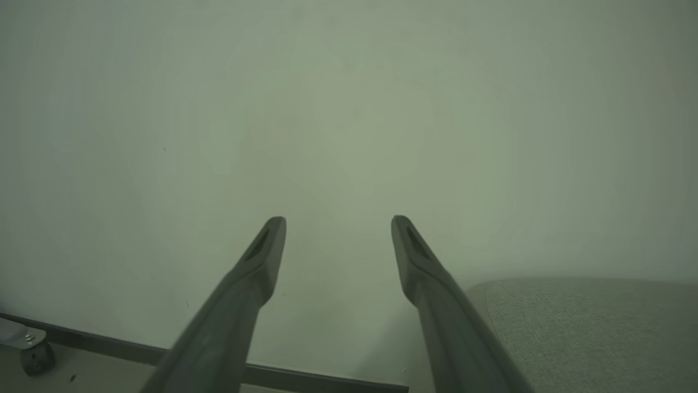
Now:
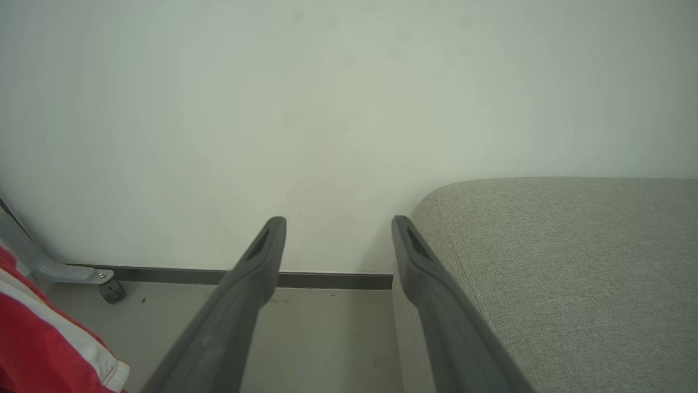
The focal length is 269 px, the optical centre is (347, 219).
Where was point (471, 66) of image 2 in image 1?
[538, 126]
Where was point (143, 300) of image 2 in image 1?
[72, 377]
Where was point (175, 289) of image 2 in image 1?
[114, 367]
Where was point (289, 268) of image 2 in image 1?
[261, 361]
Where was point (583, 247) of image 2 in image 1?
out of view
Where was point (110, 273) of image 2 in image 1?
[41, 335]
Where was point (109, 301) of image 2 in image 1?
[29, 373]
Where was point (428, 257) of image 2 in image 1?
on the gripper
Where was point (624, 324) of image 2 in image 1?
out of view
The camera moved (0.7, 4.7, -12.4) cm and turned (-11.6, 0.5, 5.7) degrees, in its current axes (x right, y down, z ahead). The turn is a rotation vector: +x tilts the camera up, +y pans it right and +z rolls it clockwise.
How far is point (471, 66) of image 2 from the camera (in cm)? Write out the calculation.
In image 1: (538, 126)
Lens distortion: small
With the camera's turn undone = (538, 126) rotated by (11.6, -0.5, -5.7) degrees = (541, 39)
Disparity in x = 541 − 471 = 70 px
Pixels from centre = 541 − 347 = 194 px
Depth = (focal length × move right − pixels from centre × move ahead) / disparity = (269 × 0.7 − 194 × (-12.4)) / 70 = (188.3 − (-2405.6)) / 70 = 2593.9 / 70 = 37.1 cm
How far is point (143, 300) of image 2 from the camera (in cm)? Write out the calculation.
In image 1: (72, 377)
Lens distortion: too large to triangulate
Depth ≈ 63.9 cm
